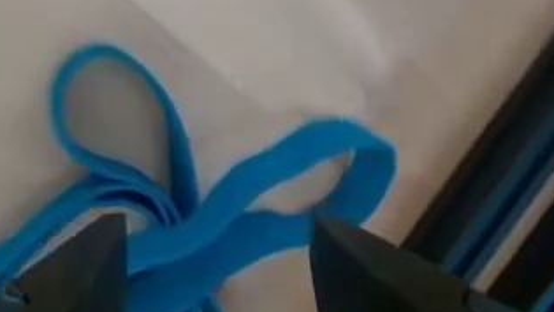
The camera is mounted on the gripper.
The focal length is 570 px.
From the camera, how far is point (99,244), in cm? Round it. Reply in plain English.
Point (99,244) lies at roughly 8 centimeters from the camera.
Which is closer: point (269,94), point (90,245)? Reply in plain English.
In this photo, of point (269,94) and point (90,245), the one closer to the camera is point (90,245).
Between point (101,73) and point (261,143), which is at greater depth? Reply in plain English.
Of point (101,73) and point (261,143), the one with the larger depth is point (261,143).
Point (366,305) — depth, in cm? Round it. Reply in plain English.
Measured from the camera, point (366,305) is 9 centimeters away.
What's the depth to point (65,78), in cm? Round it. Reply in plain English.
The distance from the camera to point (65,78) is 16 centimeters.
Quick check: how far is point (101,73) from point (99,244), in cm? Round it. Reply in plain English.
Point (101,73) and point (99,244) sit about 9 centimeters from each other.
